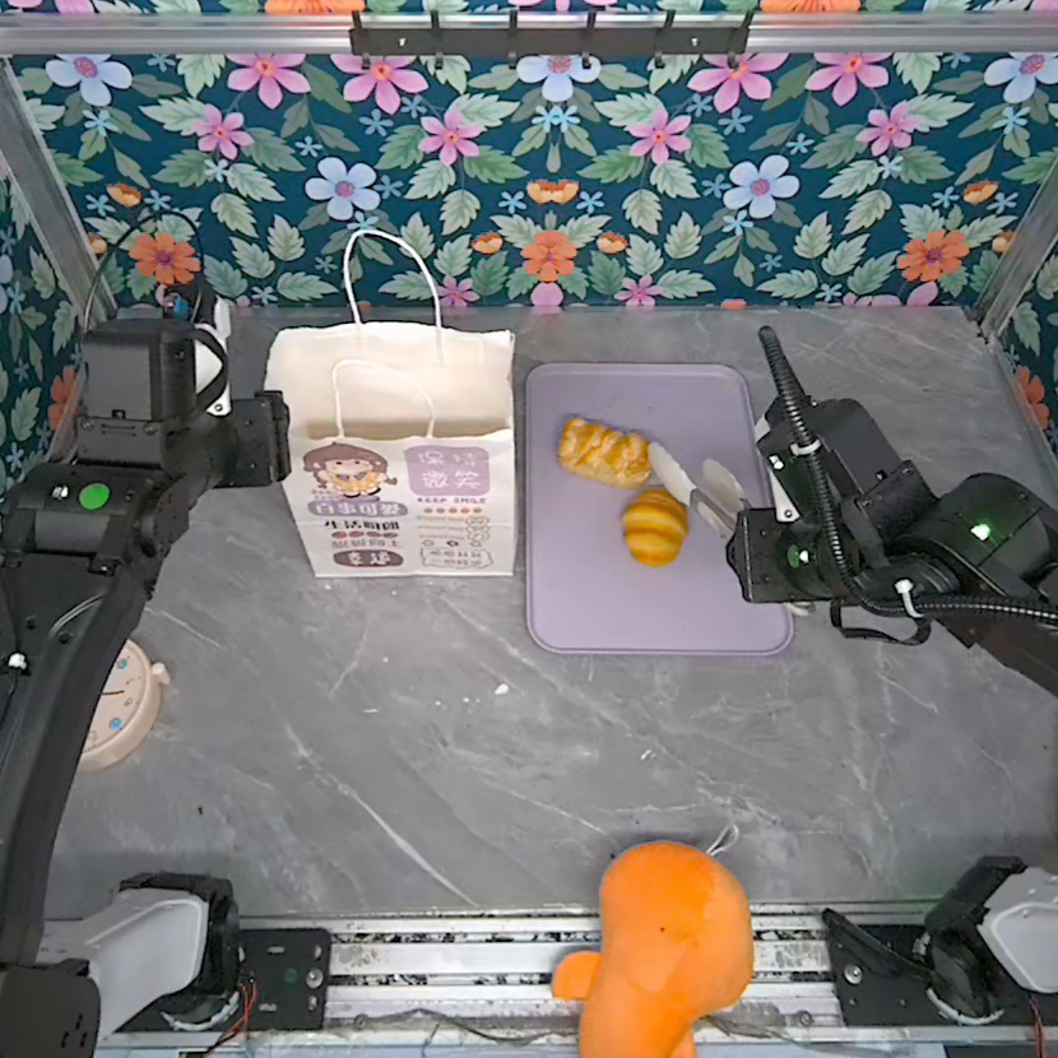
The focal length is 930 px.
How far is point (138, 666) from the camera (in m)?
0.903
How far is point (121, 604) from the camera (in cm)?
49.6
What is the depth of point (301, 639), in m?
0.953
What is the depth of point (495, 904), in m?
0.803
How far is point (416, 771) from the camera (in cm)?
86.9
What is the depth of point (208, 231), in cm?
117.3
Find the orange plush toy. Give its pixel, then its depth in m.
(677, 924), 0.699 m
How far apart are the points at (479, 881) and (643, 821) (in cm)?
15.4
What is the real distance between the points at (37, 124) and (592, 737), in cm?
89.5
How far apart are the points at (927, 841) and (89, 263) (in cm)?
113.4
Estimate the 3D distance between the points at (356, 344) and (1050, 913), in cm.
66.9
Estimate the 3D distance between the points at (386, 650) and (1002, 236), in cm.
90.8
